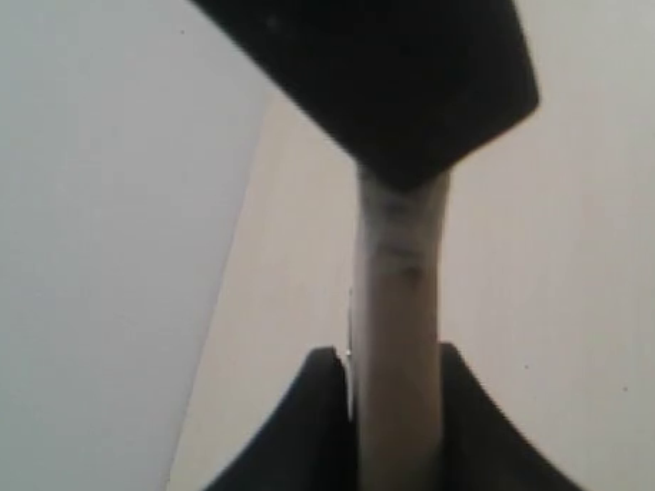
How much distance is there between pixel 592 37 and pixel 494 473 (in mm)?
234

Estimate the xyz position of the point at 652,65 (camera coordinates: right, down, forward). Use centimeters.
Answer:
(11.3, -6.2, 23.6)

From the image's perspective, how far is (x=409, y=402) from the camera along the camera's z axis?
0.303 ft

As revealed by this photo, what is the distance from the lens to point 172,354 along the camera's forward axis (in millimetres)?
415

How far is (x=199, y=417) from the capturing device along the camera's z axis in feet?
1.292

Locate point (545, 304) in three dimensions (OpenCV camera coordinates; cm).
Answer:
(7.2, 1.9, 23.0)

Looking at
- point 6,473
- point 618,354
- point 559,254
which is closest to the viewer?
point 618,354

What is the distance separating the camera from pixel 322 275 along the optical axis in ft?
1.171

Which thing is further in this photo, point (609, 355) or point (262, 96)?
point (262, 96)

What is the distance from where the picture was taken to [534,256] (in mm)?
243

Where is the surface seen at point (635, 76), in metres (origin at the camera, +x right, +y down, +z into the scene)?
(0.108, -0.059, 0.240)

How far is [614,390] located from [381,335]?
0.130m

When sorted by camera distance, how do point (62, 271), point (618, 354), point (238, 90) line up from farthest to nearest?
point (238, 90)
point (62, 271)
point (618, 354)

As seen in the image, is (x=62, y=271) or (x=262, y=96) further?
(x=262, y=96)

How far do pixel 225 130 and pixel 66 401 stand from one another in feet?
0.715

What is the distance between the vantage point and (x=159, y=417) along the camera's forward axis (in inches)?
15.54

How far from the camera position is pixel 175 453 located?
0.397 m

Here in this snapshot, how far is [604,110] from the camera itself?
245mm

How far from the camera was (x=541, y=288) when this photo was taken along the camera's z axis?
0.767 feet

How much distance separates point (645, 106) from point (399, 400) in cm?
18.2

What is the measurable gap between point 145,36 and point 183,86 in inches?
1.64

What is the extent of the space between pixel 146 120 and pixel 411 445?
1.352 ft

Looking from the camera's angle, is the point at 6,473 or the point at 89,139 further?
the point at 89,139
